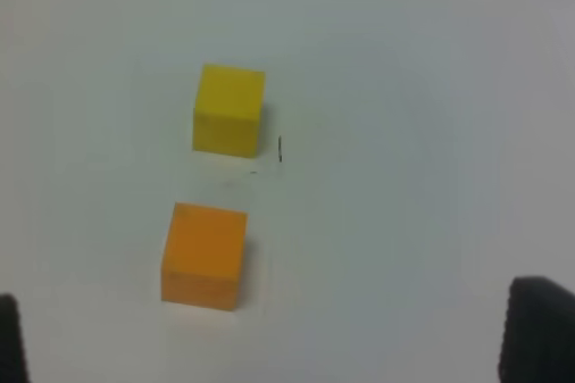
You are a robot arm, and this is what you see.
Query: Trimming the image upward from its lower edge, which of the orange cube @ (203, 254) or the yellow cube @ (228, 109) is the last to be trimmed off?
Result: the yellow cube
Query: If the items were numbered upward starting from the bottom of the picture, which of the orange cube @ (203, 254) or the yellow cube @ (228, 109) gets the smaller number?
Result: the orange cube
